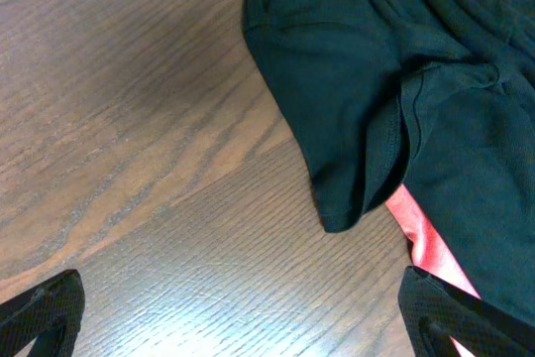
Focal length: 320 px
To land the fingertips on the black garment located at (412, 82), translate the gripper 0.127 meters right, 0.037 meters up and 0.172 meters forward.
